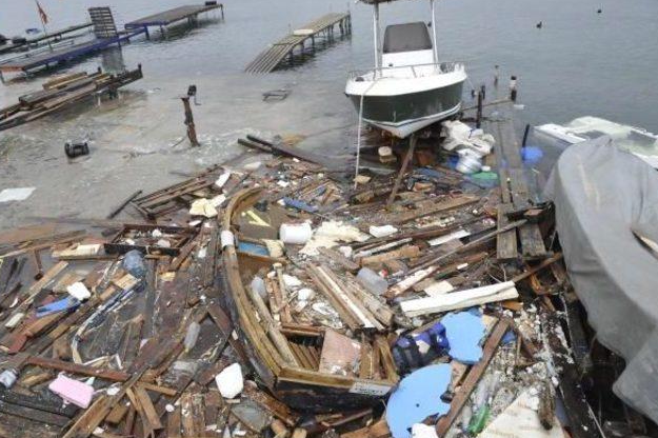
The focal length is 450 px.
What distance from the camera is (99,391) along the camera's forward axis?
690cm

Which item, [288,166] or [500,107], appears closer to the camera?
[288,166]

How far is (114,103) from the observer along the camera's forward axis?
70.8ft

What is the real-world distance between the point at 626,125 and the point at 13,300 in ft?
70.4

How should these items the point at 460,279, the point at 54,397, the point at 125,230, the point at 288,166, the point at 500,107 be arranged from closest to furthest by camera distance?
the point at 54,397 < the point at 460,279 < the point at 125,230 < the point at 288,166 < the point at 500,107

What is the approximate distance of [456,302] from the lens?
7.67 m

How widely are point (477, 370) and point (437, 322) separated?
3.45ft

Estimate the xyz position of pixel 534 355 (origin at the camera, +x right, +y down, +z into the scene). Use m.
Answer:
(3.15, 2.09, 6.86)

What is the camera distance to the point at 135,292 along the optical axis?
9058mm

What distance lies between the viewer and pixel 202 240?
1029cm

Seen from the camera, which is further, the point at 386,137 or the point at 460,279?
the point at 386,137

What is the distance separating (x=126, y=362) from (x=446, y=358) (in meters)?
5.20

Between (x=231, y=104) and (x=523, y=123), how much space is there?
12.9 metres

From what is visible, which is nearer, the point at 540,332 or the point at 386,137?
the point at 540,332

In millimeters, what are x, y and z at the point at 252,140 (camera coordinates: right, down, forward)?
(-2726, -2783, 15856)

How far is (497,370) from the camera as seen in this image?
22.0 feet

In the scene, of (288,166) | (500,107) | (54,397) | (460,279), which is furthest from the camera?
(500,107)

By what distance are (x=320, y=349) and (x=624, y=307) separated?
4133 mm

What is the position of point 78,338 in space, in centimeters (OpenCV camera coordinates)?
(-448, 213, 798)

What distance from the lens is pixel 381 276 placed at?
8.84 meters

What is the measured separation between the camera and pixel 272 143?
50.2 ft

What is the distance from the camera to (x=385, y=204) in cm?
1174

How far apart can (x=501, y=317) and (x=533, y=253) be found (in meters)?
1.54
